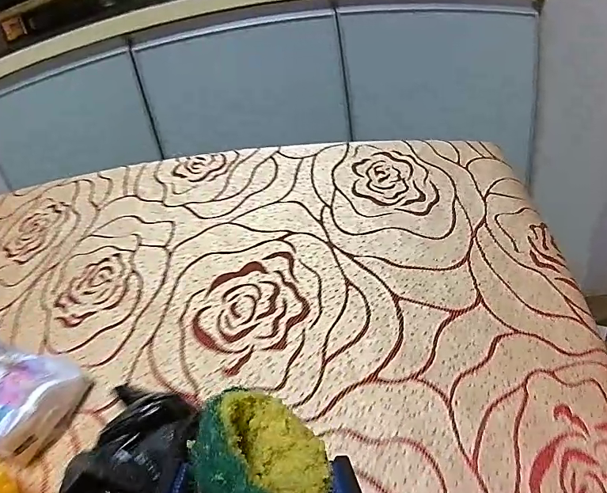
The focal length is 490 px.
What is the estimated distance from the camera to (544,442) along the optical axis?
151 mm

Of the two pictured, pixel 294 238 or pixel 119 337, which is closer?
pixel 119 337

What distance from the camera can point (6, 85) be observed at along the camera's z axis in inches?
31.39

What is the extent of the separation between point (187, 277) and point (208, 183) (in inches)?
4.32

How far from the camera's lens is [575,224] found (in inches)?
31.99

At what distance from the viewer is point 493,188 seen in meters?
0.299

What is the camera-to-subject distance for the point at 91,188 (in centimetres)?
37.4

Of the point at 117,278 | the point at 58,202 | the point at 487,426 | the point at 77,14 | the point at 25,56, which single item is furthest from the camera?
the point at 77,14

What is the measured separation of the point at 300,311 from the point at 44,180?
0.902 metres

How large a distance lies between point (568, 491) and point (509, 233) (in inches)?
6.02

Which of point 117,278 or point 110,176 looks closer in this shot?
point 117,278

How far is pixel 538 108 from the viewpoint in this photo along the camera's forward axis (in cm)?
87.6

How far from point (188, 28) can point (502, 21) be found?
0.556m

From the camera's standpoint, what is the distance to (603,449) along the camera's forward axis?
14.5 centimetres

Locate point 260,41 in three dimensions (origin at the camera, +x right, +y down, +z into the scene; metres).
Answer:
(-0.066, -0.367, 0.809)

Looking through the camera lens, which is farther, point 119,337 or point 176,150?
point 176,150

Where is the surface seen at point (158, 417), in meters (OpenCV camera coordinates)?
(-0.045, 0.053, 0.141)

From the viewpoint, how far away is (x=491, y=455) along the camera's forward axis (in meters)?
0.151

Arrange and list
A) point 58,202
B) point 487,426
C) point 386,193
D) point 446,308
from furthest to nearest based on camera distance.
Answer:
point 58,202, point 386,193, point 446,308, point 487,426

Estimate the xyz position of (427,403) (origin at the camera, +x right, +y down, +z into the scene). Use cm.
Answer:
(4.8, 5.7, 17.3)

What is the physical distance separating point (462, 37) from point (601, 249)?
1.455 feet

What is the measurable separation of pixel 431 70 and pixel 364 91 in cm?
13.3

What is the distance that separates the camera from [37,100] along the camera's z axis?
82.3cm
